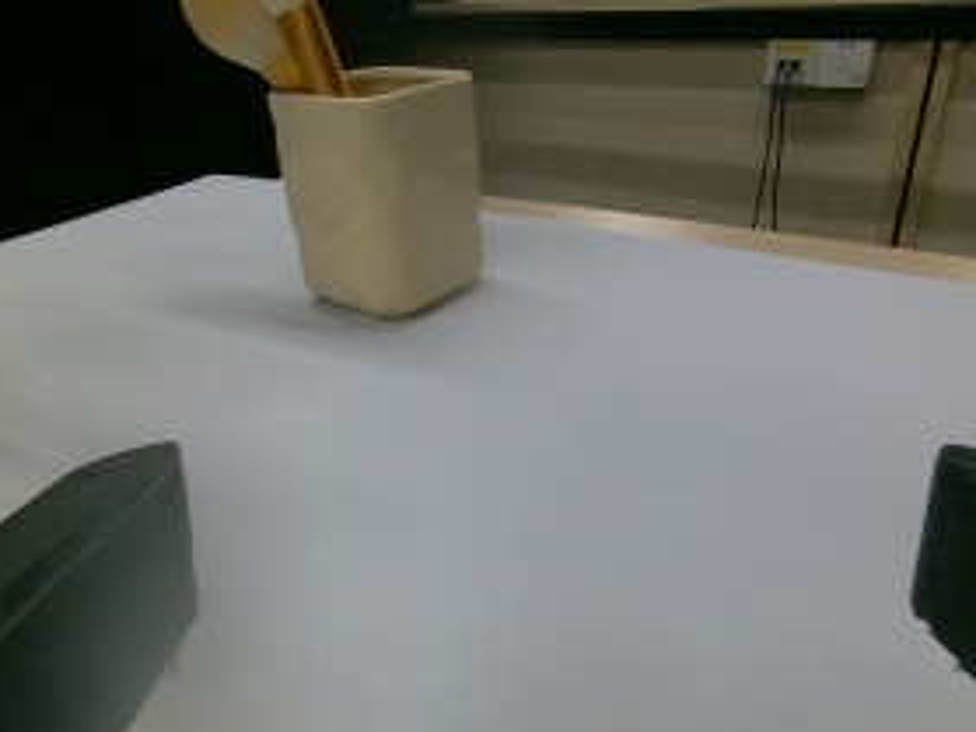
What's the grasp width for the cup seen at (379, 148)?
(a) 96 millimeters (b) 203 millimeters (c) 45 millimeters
(a)
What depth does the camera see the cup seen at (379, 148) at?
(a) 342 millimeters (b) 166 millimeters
(a)
